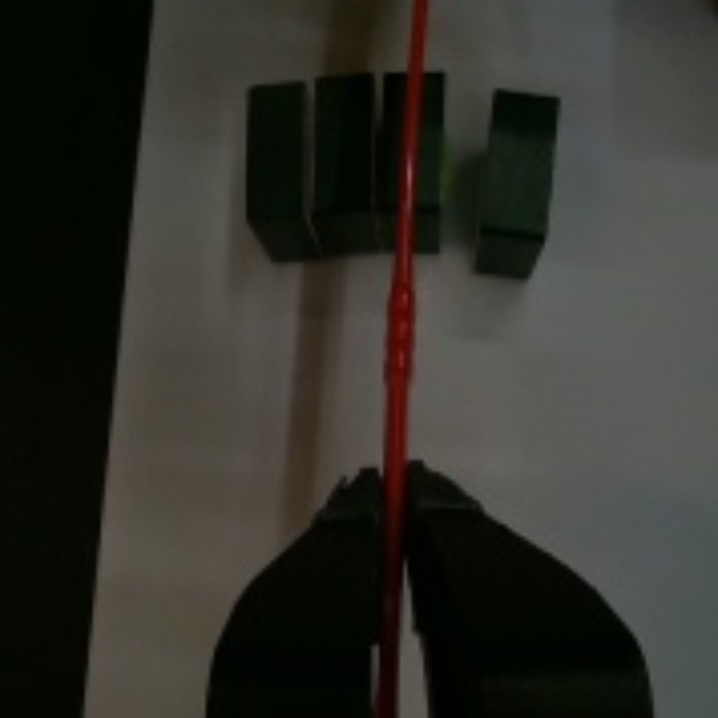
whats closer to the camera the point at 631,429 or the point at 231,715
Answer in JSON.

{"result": "point at 231,715"}

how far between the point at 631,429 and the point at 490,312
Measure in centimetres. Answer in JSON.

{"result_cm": 5.5}

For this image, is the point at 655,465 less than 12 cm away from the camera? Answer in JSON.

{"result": false}

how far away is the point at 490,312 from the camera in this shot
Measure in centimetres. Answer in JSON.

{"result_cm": 22.4}

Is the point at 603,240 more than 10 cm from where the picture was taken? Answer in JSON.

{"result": true}

